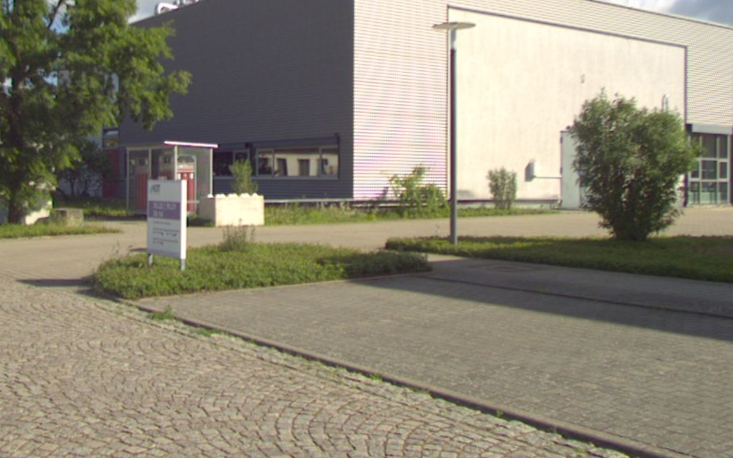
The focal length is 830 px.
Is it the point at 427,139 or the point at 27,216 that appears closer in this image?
the point at 27,216

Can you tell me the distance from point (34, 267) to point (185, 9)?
2554 cm

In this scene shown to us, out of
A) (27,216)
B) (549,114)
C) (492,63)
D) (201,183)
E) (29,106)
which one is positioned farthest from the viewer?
(549,114)

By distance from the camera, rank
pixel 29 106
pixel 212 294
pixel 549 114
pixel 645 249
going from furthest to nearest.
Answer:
pixel 549 114 > pixel 29 106 > pixel 645 249 > pixel 212 294

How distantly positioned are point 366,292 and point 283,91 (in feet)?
70.0

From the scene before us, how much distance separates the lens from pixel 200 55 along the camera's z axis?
34307mm

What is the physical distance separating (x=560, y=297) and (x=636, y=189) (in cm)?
760

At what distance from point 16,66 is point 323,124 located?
12110 mm

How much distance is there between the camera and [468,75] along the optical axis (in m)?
32.0

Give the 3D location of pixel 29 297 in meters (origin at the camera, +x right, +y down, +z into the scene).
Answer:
(-3.81, 0.79, 9.05)

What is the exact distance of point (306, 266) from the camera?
11.5 m

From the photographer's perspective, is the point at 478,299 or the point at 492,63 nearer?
the point at 478,299

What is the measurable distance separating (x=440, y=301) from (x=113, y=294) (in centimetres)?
367

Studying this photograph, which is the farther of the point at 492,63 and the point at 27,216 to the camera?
the point at 492,63

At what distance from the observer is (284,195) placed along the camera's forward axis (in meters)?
30.6

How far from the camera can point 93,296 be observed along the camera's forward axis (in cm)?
925

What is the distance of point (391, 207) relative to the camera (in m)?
27.4

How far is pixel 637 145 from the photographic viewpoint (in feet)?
55.4

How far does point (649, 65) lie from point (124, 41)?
27.3 metres

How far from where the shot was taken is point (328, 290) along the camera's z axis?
9.99 meters

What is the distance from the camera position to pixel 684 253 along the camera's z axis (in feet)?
44.9

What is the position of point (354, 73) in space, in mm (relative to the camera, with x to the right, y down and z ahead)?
(-414, -5015, 27962)

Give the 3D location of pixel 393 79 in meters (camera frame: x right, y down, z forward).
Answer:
(0.86, -4.94, 29.11)
